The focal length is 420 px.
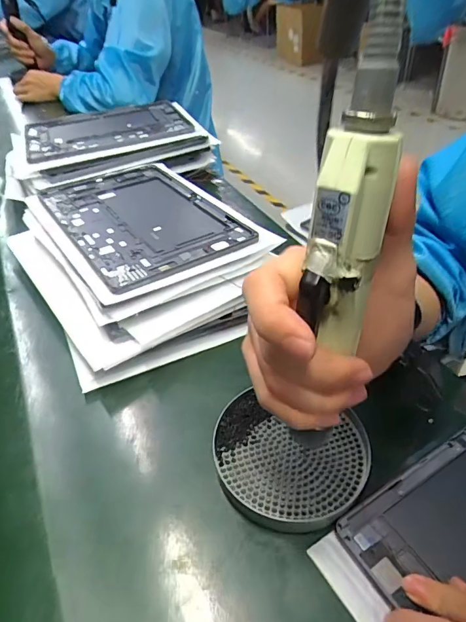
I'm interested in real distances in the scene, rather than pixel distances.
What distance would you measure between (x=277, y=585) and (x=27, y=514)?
176 mm

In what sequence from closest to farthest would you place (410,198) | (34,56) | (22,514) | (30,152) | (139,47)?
(410,198), (22,514), (30,152), (139,47), (34,56)

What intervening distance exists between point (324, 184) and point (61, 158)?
21.47 inches

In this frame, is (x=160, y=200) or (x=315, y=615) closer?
(x=315, y=615)

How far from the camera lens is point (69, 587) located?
0.853ft

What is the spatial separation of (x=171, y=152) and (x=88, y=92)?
16.22 inches

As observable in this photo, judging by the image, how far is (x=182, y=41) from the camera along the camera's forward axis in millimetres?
960

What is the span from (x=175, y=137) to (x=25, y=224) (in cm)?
26.2

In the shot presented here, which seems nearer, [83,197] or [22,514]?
[22,514]

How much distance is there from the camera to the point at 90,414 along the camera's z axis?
0.355 metres

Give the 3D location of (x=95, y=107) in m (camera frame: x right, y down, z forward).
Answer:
(-0.300, -0.445, 0.921)

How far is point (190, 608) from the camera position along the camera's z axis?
0.256 m

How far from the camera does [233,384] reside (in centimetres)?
37.5

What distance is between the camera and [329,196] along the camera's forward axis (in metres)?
0.168

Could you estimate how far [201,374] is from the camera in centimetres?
38.7

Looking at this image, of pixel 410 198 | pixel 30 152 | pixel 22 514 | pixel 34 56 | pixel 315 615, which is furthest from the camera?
pixel 34 56

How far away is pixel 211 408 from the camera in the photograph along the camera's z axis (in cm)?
36.1

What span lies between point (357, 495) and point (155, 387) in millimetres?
186

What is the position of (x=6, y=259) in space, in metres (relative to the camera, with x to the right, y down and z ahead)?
(-0.275, -0.062, 0.511)

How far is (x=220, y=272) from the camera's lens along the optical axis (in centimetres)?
42.1

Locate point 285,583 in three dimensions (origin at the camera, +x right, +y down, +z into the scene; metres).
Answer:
(0.033, 0.171, 0.263)

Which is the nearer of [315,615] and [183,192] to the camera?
[315,615]

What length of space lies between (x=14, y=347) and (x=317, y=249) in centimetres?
34.7
